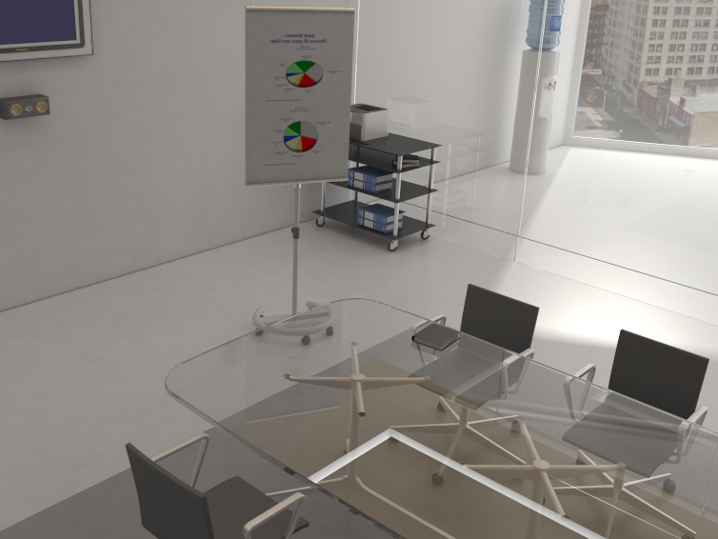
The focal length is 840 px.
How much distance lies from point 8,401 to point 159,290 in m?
1.66

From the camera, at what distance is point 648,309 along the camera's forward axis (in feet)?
20.6

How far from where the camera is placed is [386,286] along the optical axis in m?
6.44

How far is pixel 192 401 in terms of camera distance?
3398mm

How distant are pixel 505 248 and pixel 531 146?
2.99ft

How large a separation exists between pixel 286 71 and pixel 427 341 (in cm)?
198

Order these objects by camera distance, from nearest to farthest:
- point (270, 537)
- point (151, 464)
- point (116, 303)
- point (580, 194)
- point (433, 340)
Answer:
1. point (151, 464)
2. point (270, 537)
3. point (433, 340)
4. point (116, 303)
5. point (580, 194)

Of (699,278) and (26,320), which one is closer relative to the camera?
(26,320)

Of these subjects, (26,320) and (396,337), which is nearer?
(396,337)

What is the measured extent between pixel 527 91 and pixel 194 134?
8.58ft

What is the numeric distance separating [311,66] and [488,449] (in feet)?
9.01

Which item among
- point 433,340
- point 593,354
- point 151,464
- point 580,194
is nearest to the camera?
point 151,464

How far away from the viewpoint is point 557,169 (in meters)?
6.57

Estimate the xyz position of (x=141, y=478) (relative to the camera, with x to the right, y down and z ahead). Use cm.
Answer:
(-76, 73, 298)

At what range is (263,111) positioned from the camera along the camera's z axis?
5010 mm

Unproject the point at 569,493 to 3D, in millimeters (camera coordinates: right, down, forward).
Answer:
(732, 778, 2945)

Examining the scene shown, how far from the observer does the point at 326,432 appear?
3230mm

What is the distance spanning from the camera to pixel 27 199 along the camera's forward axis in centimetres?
564

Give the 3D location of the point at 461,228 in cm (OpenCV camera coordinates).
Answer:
(89, -36, 734)

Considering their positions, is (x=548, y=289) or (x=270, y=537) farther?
(x=548, y=289)

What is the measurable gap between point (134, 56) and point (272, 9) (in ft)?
5.16

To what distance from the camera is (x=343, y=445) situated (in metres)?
3.16

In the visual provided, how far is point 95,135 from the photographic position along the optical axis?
588 cm
